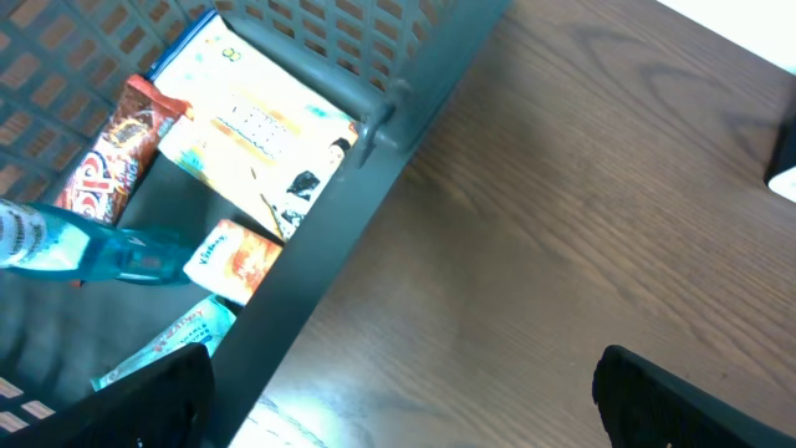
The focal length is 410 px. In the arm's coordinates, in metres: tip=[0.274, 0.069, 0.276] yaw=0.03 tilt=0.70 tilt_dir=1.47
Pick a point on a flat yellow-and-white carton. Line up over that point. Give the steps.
Flat yellow-and-white carton: pixel (249, 125)
Where the gripper would land: (367, 333)
Error right in the image ≈ -0.105 m
Error up in the image ≈ 0.172 m
Image right, in the arm's axes = (cos(yaw), sin(yaw)) = (cos(0.03), sin(0.03)) = (1.000, 0.030)
Image up, in the arm's axes = (-sin(yaw), cos(yaw)) = (-0.030, 1.000)
Move = error right · image right + error up · image up = -0.105 · (1.000, 0.030) + 0.172 · (-0.030, 1.000) = (-0.110, 0.169) m
Target = tip + move = (0.274, 0.069) + (-0.110, 0.169) = (0.164, 0.238) m
Length of the move = √((-0.110)² + 0.169²) = 0.202 m
Already lined up (within 0.02 m)? 0.202 ≥ 0.02, so no
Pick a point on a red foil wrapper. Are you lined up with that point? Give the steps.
Red foil wrapper: pixel (118, 148)
Where the gripper would land: (367, 333)
Error right in the image ≈ -0.213 m
Error up in the image ≈ 0.149 m
Image right, in the arm's axes = (cos(yaw), sin(yaw)) = (cos(0.03), sin(0.03)) = (1.000, 0.030)
Image up, in the arm's axes = (-sin(yaw), cos(yaw)) = (-0.030, 1.000)
Move = error right · image right + error up · image up = -0.213 · (1.000, 0.030) + 0.149 · (-0.030, 1.000) = (-0.217, 0.143) m
Target = tip + move = (0.274, 0.069) + (-0.217, 0.143) = (0.057, 0.212) m
Length of the move = √((-0.217)² + 0.143²) = 0.260 m
Lined up (within 0.02 m)? 0.260 ≥ 0.02, so no
